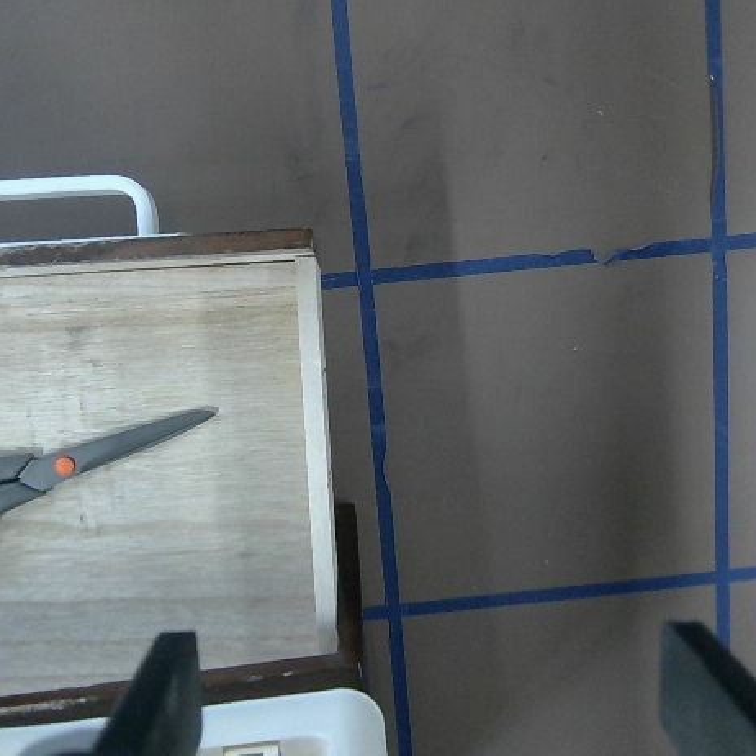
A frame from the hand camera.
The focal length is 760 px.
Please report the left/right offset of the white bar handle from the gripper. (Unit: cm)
left by 15.3 cm
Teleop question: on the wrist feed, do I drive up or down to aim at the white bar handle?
up
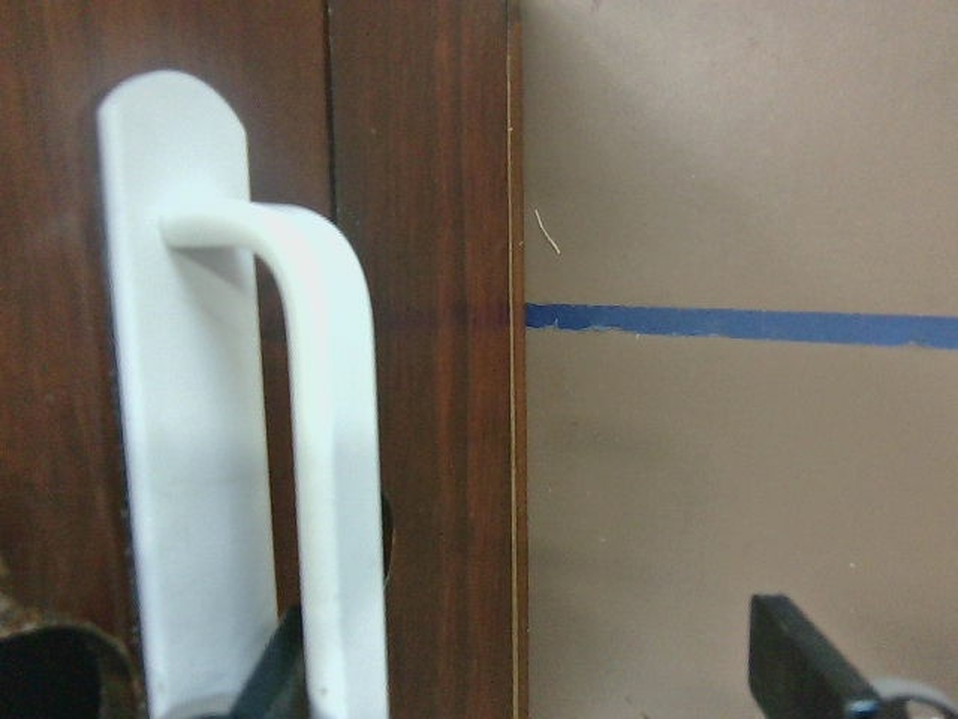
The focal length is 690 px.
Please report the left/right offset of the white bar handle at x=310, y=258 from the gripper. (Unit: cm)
left by 3.5 cm
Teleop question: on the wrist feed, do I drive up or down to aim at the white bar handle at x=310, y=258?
up
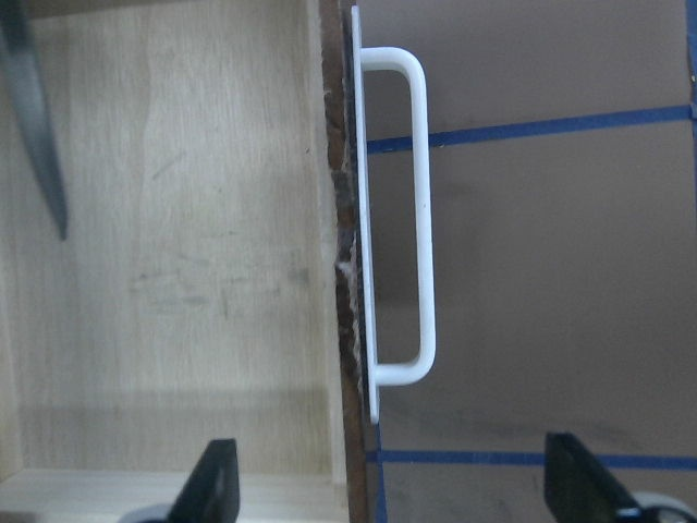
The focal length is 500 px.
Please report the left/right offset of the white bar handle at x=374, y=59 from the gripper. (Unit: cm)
left by 0.1 cm
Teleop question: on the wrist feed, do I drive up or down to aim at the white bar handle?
up
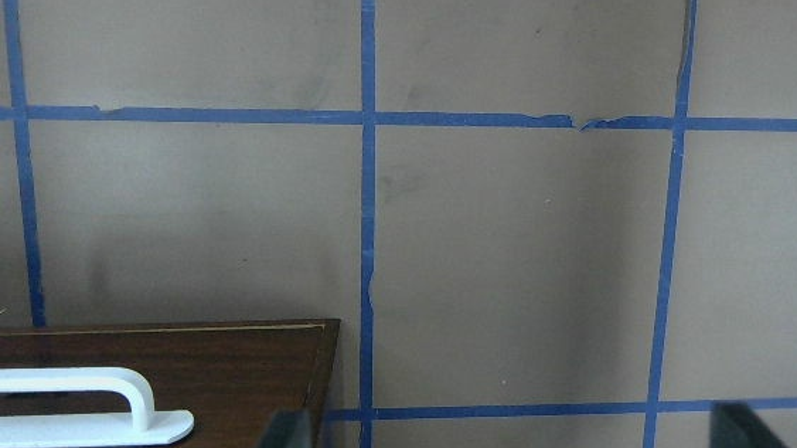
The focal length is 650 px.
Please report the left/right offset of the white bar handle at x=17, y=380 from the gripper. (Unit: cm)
left by 23.6 cm
